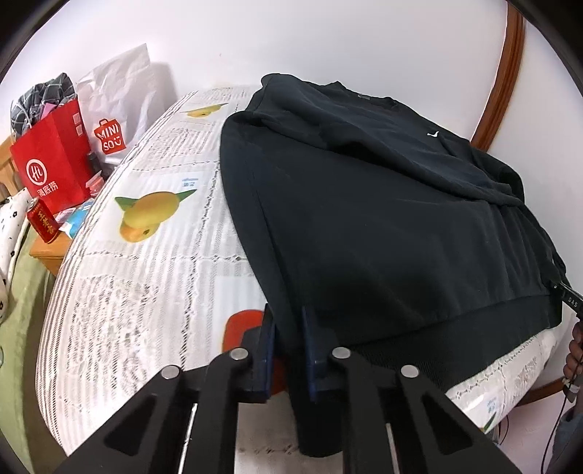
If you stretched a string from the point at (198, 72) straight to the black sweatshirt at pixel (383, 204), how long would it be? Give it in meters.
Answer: 0.557
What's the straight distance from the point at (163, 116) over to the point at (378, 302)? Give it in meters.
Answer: 0.434
